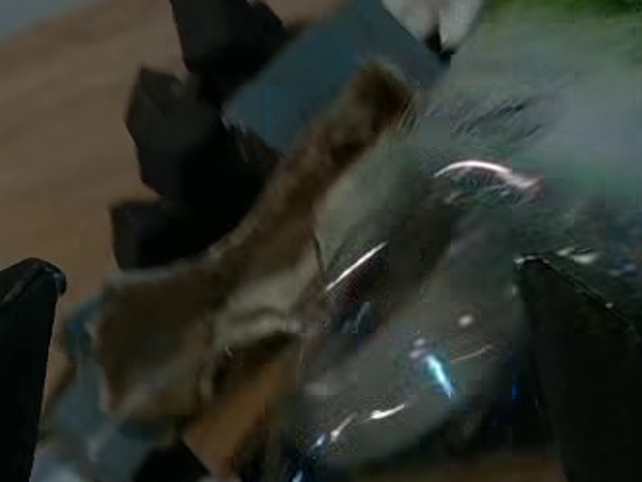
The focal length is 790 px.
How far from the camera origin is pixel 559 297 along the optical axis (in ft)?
0.338

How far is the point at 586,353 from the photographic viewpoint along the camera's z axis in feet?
0.313

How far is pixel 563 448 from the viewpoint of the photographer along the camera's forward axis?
10.1cm

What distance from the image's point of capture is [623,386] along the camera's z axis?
0.287ft

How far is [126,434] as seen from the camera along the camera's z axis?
211 millimetres

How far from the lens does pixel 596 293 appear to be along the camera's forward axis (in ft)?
0.313

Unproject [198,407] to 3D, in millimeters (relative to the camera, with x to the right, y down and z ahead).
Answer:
(-32, 43, 204)

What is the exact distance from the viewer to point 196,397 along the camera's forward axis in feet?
0.667

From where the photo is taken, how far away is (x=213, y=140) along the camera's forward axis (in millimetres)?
235

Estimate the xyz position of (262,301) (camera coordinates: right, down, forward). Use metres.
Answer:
(-0.016, 0.015, 0.205)

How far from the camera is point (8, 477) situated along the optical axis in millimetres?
82
